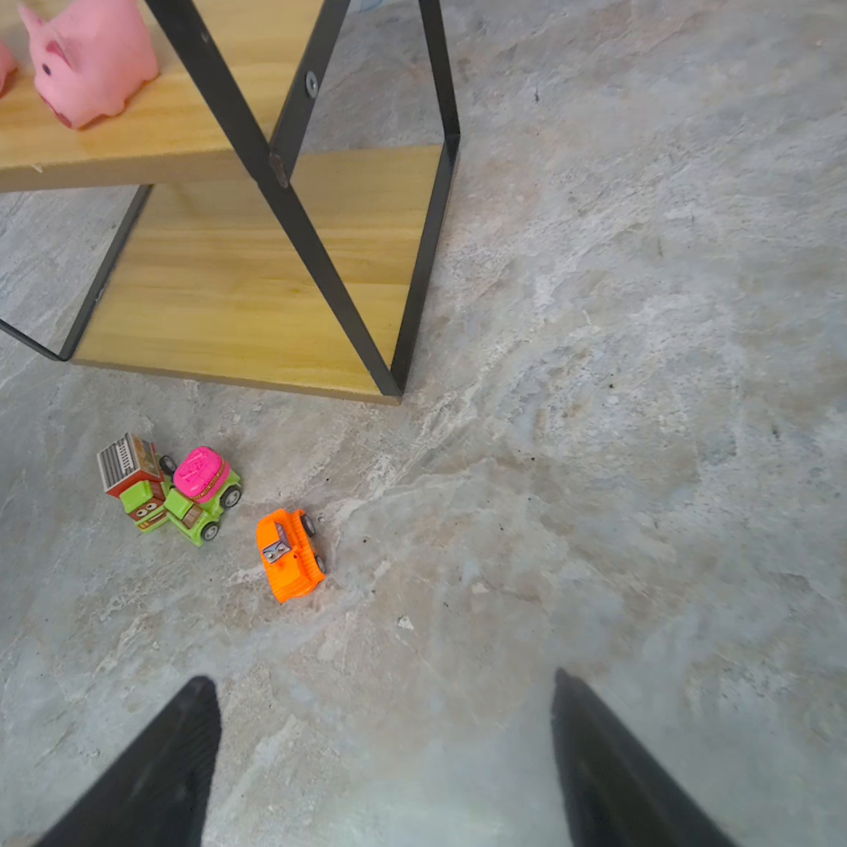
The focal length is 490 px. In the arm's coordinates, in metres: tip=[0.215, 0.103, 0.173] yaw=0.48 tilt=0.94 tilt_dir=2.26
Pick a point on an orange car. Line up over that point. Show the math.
Orange car: at (293, 562)
Spot straight below the gripper: (472, 684)
Error right in the image ≈ -0.089 m
Error up in the image ≈ 0.056 m
Image right, in the arm's axes = (cos(yaw), sin(yaw)) = (cos(0.48), sin(0.48)) = (0.887, 0.462)
Image up, in the arm's axes = (-sin(yaw), cos(yaw)) = (-0.462, 0.887)
Move = error right × image right + error up × image up = -0.089 × (0.887, 0.462) + 0.056 × (-0.462, 0.887) = (-0.105, 0.009) m
Goal = tip + move = (0.215, 0.103) + (-0.105, 0.009) = (0.110, 0.112) m
Distance to move = √((-0.105)² + 0.009²) = 0.105 m
Already lined up (within 0.02 m)? 0.105 ≥ 0.02, so no
